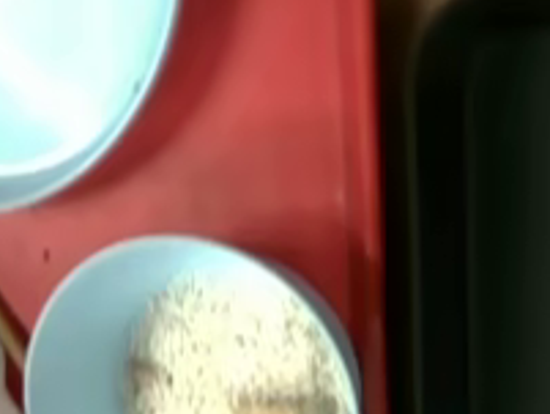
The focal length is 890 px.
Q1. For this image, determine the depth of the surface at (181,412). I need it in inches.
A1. 12.3 inches

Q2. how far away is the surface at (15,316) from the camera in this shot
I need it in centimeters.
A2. 35.9 centimeters

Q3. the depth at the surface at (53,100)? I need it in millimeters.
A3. 335 millimeters

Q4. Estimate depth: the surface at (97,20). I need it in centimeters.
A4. 32.4 centimeters

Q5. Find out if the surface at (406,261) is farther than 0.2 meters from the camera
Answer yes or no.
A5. yes

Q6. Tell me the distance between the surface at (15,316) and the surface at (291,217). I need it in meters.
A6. 0.127 meters

